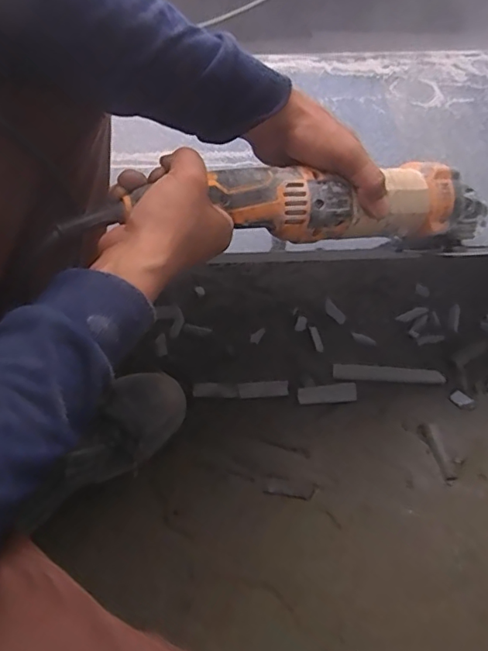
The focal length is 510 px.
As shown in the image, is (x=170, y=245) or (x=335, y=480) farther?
(x=335, y=480)

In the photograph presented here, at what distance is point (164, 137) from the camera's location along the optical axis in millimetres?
653

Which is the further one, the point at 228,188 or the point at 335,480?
the point at 335,480

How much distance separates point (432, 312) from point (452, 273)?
0.07m

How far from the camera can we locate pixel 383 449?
0.63 metres

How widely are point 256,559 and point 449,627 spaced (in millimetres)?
213

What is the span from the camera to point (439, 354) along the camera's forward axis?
70.4 cm

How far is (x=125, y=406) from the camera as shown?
23.50 inches

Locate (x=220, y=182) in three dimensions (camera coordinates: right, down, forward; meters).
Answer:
(-0.019, -0.116, 0.412)

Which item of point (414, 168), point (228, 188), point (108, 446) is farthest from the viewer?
point (108, 446)

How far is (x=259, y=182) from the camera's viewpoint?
0.43 metres

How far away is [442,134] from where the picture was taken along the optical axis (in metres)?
0.66

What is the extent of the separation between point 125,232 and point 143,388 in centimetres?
28.8

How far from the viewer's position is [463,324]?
0.75 metres

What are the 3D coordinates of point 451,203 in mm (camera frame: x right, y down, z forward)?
(197, -116, 483)

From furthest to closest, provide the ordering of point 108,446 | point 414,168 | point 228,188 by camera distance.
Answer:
point 108,446, point 414,168, point 228,188

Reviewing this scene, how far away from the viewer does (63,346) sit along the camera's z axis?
11.39 inches

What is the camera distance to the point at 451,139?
25.66 inches

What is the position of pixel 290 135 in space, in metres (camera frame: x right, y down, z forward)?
(0.040, -0.162, 0.432)

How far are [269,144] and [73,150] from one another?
0.17 m

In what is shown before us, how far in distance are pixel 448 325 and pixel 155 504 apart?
47.4 cm

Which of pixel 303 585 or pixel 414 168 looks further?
pixel 303 585

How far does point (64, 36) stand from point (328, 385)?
1.594 feet
